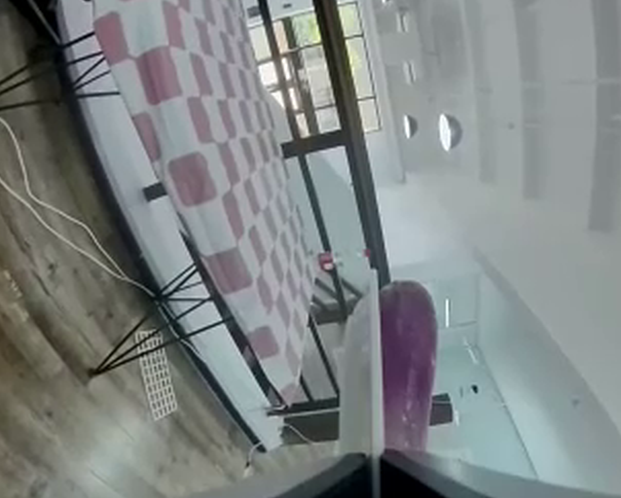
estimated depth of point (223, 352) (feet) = 6
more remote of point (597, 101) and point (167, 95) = point (597, 101)
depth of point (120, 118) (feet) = 4
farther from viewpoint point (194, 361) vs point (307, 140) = point (194, 361)
